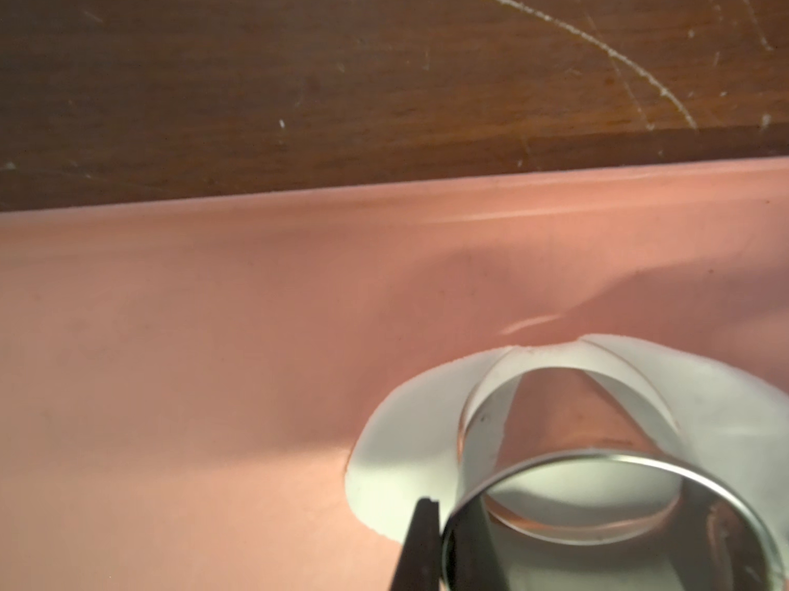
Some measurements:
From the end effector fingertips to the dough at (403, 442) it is 0.9 in.
